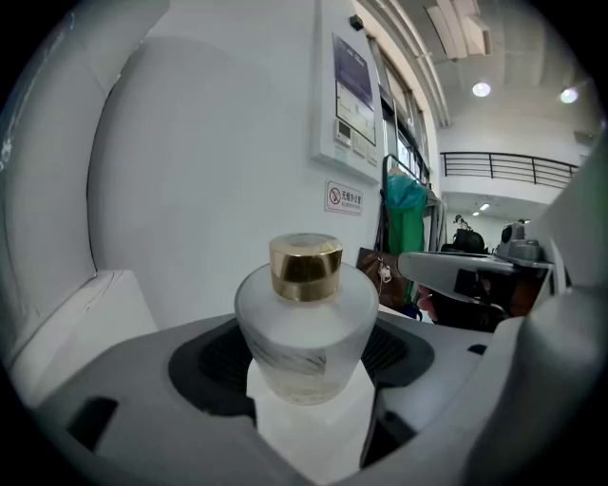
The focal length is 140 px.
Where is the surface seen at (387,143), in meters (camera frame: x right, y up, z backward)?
(1.001, 1.198, -1.392)

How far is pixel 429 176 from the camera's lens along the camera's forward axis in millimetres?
2887

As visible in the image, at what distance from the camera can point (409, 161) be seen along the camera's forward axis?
1836mm

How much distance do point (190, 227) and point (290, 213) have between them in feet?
0.872

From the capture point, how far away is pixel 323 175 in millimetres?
482

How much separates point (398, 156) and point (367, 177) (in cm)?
132.6

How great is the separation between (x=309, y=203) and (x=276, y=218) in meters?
0.129

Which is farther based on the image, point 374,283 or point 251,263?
point 374,283

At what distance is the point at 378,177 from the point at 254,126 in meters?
0.600

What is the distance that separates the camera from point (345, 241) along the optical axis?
61.4 centimetres

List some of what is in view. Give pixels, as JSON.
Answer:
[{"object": "bottle", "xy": [306, 333]}]

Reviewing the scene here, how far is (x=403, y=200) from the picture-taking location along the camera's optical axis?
0.714 m

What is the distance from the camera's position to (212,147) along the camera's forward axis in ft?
0.850

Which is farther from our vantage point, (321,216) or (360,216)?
(360,216)

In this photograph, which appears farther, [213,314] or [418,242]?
[418,242]

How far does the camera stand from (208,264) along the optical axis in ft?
0.988

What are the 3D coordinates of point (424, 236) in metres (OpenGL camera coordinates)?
(0.679, 0.033, -0.676)

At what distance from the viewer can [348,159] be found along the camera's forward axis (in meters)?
0.482
